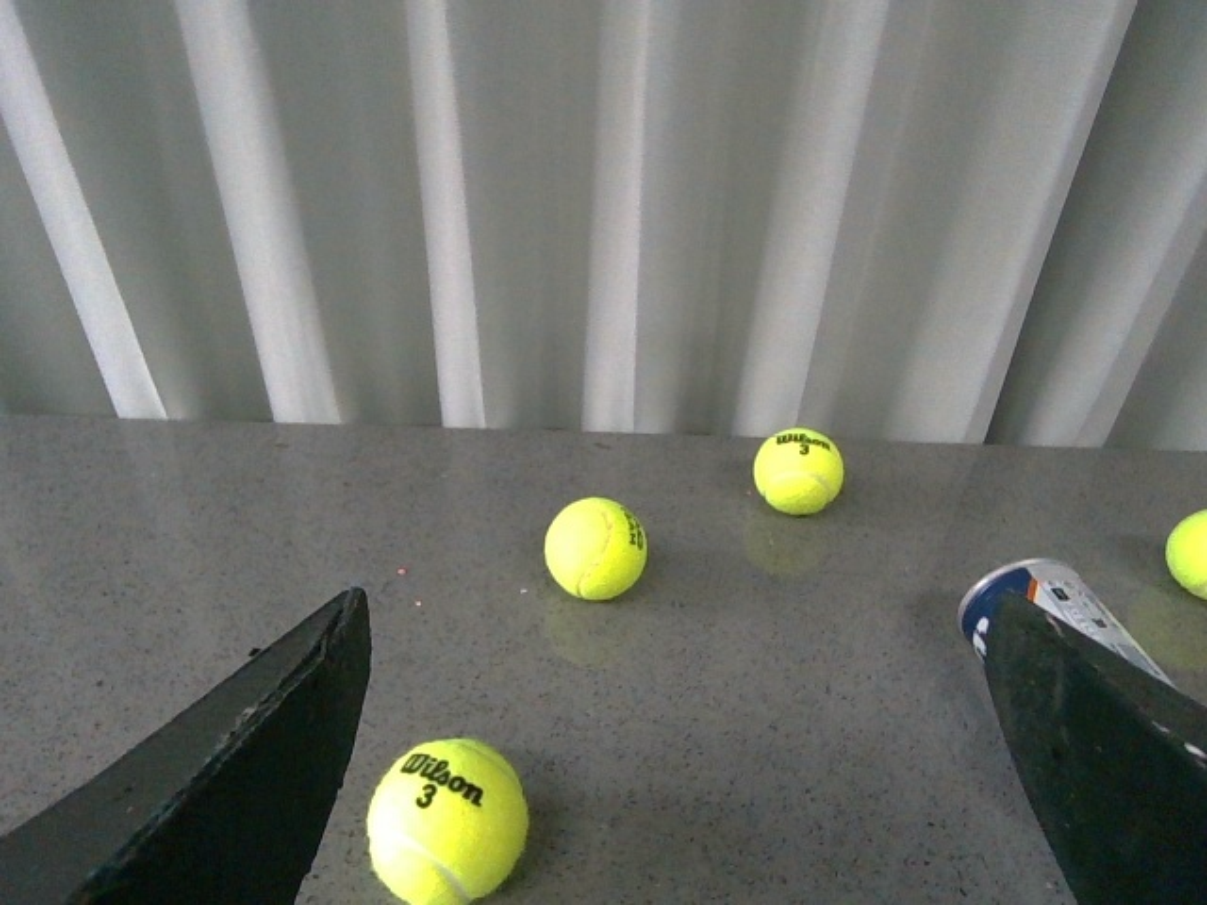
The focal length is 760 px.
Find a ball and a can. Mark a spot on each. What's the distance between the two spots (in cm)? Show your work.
Ball: at (446, 809), depth ≈ 30.8 cm
Can: at (1049, 583), depth ≈ 40.0 cm
Gap in the image plane ≈ 31.4 cm
Depth gap = 40.0 - 30.8 = 9.2 cm
Straight-line distance = √(gap in the image plane² + depth gap²) = √(31.4² + 9.2²) = 32.7 cm
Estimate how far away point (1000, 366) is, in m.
0.67
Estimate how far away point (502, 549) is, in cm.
55.1
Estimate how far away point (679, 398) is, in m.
0.71
